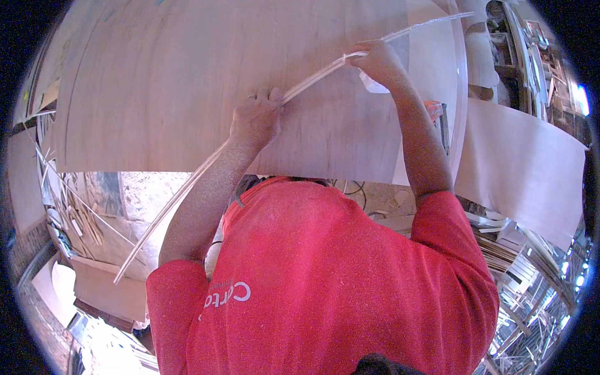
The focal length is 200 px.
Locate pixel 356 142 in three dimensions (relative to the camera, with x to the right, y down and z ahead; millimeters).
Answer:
(143, -114, 470)

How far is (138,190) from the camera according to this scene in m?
1.166

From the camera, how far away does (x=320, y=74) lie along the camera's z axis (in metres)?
0.358

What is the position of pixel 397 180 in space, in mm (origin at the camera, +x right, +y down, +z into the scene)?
(296, -23, 536)

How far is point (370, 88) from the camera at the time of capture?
35.2cm

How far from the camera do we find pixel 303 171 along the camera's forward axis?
46.4cm

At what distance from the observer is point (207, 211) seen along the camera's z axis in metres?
0.282

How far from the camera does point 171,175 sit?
119.6cm

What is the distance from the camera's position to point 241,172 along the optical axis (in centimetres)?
32.2

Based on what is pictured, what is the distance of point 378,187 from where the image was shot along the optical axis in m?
1.613

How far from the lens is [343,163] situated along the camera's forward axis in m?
0.480
